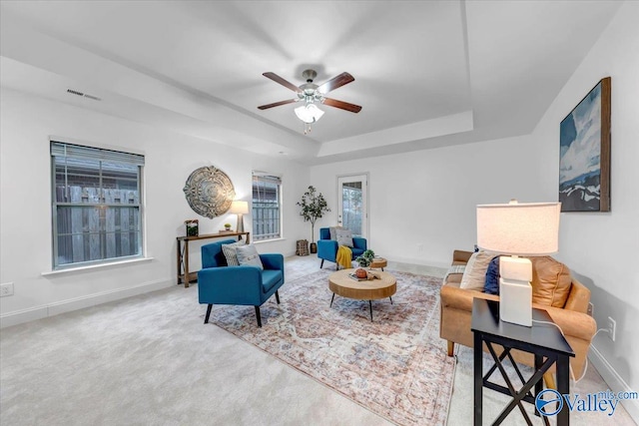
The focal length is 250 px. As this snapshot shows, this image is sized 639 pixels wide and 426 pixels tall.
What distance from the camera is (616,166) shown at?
164 centimetres

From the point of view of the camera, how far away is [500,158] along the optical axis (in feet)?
14.4

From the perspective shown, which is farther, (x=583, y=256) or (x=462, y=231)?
(x=462, y=231)

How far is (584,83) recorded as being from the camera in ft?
7.07

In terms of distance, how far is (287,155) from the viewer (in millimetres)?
5531

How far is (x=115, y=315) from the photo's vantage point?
283 centimetres

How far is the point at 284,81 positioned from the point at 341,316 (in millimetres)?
2477

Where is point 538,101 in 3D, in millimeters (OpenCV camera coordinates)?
(2626, -1340, 2943)

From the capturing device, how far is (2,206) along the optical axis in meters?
2.57

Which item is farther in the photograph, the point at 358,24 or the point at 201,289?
the point at 201,289

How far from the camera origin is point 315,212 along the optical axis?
6.44m

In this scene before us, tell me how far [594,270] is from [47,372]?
4333 mm

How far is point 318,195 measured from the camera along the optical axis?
6.63 metres

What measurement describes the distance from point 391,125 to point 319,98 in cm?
222

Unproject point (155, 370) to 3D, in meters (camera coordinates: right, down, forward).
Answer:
(-1.25, 1.20, 1.87)

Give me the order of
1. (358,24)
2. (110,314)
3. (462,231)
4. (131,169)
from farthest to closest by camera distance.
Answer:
(462,231) > (131,169) > (110,314) > (358,24)

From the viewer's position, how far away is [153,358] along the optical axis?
2020mm

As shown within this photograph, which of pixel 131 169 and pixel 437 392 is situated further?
pixel 131 169

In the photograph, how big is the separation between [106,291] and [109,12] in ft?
10.4

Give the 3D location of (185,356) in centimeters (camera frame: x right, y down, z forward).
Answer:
(-112, 119, 204)

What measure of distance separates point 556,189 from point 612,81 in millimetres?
1524

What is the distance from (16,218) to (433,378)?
4.33m

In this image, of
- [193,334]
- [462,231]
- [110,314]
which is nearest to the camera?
[193,334]
